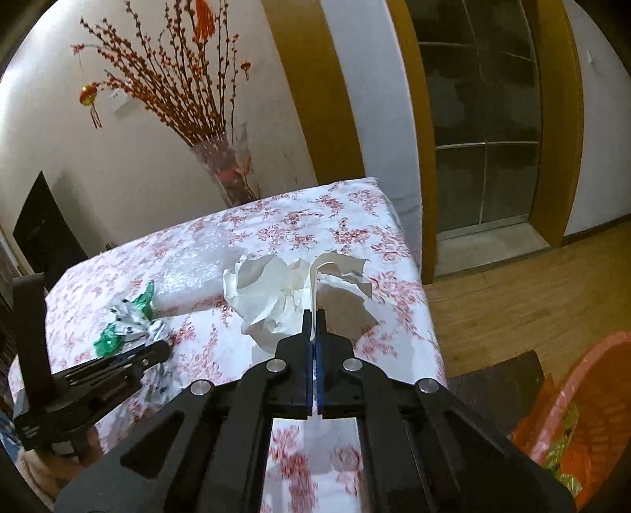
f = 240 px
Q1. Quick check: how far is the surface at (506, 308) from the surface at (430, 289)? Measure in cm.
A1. 40.6

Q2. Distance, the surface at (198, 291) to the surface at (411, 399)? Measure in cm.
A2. 22.7

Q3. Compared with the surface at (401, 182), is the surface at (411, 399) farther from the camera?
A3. No.

